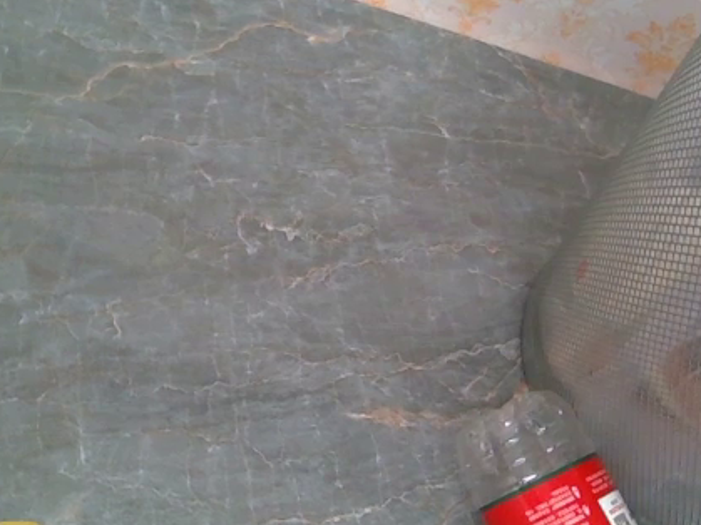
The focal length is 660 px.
<question>Check: the spot at <348, 448> nearer than 52 cm to camera?
Options: Yes | No</question>
<answer>Yes</answer>
<question>Check: the spot at <260, 402> nearer than 50 cm to camera?
Options: No | Yes</question>
<answer>Yes</answer>
<question>Check: the spot at <77, 308> nearer than 73 cm to camera?
Options: No | Yes</question>
<answer>Yes</answer>
<question>Check: the spot at <275, 514> nearer than 10 cm to camera?
Options: No | Yes</question>
<answer>No</answer>
